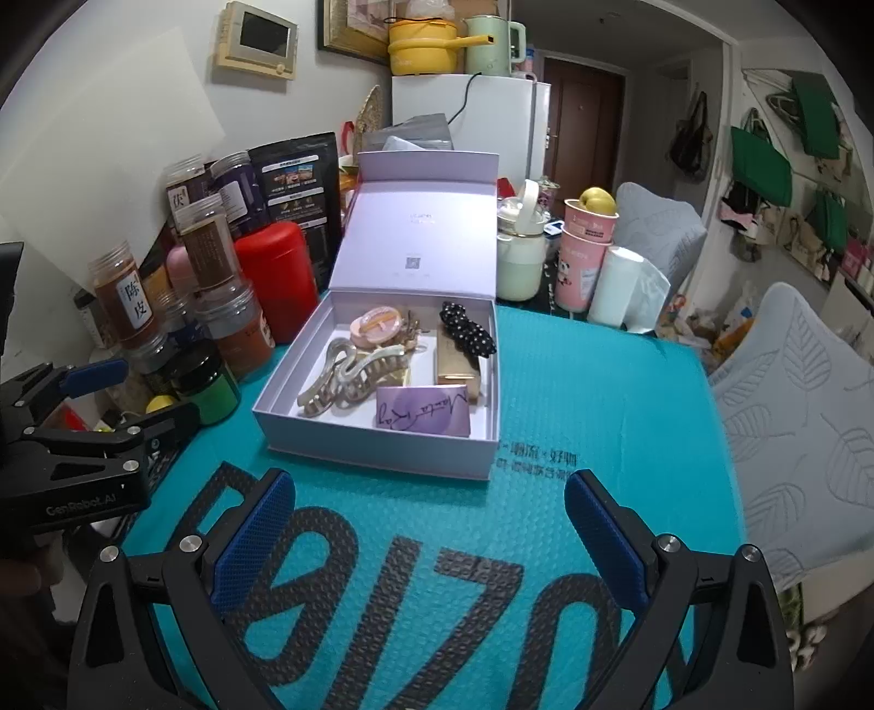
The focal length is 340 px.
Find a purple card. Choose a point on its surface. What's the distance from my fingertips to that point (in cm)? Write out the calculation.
Where the fingertips would meet: at (433, 465), depth ≈ 12.9 cm
Purple card: at (438, 408), depth ≈ 31.8 cm
Ahead = object depth - fingertip depth = 31.8 - 12.9 = 18.9 cm
Right of the fingertips ≈ 0.7 cm
Down from the fingertips ≈ -0.3 cm
Straight-line distance = sqrt(ahead^2 + right^2 + down^2) = sqrt(18.9^2 + 0.7^2 + (-0.3)^2) = 18.9 cm
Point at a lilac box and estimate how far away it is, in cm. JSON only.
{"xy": [420, 245], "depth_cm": 43.9}
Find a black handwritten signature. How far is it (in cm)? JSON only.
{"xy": [399, 418], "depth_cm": 31.3}
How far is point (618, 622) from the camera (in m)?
0.183
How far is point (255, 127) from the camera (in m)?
0.460
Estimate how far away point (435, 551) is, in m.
0.243
